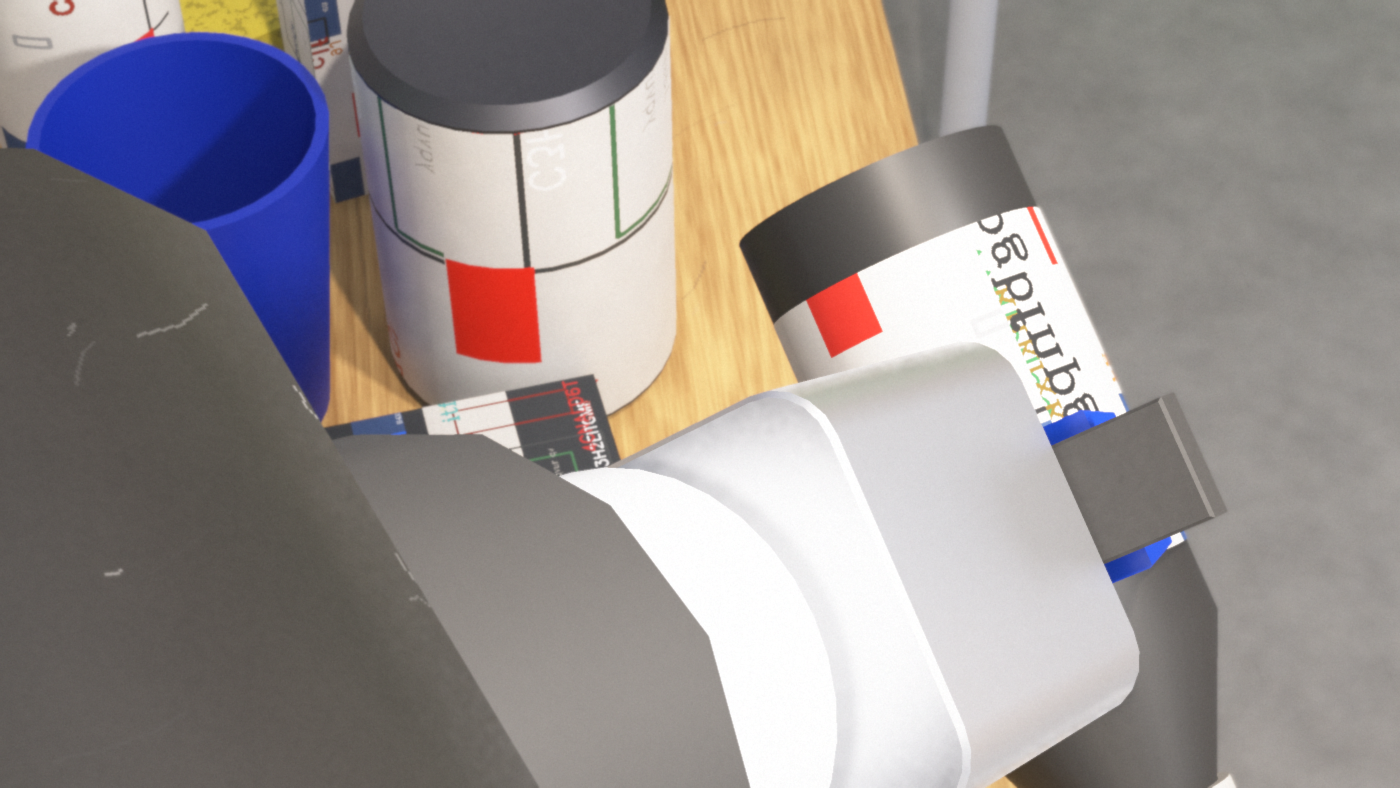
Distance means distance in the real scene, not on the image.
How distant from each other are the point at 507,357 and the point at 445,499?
0.36 m

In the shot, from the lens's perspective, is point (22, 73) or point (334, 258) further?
point (334, 258)

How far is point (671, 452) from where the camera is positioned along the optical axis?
0.32m

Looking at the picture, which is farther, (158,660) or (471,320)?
(471,320)

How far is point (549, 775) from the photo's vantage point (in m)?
0.24

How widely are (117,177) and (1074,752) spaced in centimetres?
31.5

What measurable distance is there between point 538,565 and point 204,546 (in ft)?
0.18

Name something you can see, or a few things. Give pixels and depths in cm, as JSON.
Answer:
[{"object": "can", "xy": [520, 190], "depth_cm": 58.6}]

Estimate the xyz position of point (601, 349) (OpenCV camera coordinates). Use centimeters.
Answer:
(-2.4, -1.1, 63.3)

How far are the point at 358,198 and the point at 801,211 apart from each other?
314mm

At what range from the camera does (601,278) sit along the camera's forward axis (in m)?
0.62

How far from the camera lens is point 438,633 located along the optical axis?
0.749 feet

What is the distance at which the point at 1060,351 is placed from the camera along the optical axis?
0.42m

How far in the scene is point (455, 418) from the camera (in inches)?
24.48

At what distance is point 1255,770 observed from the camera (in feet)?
4.87

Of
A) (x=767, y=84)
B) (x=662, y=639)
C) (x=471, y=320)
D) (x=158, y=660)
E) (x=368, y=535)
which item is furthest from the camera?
(x=767, y=84)

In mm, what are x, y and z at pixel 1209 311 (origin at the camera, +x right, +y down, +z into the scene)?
(338, -55, 1724)

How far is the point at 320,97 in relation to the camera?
0.60 metres
